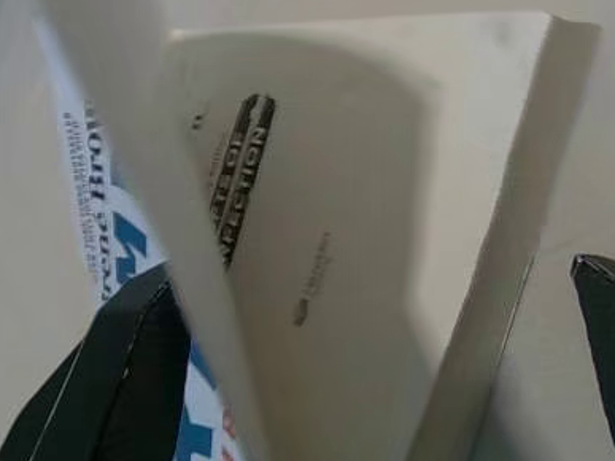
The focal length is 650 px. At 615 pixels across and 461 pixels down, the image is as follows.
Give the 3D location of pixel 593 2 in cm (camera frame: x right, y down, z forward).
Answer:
(5.2, -4.1, 11.1)

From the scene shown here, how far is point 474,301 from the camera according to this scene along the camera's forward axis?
108mm

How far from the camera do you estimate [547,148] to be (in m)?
0.11

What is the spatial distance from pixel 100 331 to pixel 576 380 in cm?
7.3

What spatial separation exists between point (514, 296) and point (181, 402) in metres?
0.06

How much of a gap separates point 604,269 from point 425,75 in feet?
0.16

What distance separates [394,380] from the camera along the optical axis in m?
0.11

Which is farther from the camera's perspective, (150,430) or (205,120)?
(205,120)

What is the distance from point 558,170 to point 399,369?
45 mm

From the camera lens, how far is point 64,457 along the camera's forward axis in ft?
0.22

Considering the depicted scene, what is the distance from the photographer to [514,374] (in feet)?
0.36

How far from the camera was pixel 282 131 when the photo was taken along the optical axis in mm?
149

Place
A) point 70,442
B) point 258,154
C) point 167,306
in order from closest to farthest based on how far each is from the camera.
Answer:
1. point 70,442
2. point 167,306
3. point 258,154

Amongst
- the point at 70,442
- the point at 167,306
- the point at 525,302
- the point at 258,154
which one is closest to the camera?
the point at 70,442

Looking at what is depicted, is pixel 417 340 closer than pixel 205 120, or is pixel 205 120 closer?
pixel 417 340

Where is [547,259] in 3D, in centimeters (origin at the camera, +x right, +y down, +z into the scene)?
(4.2, 0.5, 11.0)

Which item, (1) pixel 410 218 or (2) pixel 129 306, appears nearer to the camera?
(2) pixel 129 306

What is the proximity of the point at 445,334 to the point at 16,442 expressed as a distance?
0.07m

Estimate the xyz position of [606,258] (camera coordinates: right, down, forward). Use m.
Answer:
(0.047, 0.004, 0.099)

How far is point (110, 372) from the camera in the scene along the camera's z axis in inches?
3.01

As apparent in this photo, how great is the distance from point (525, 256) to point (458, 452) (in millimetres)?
36

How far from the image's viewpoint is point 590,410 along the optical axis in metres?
0.10

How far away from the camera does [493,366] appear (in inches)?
4.33
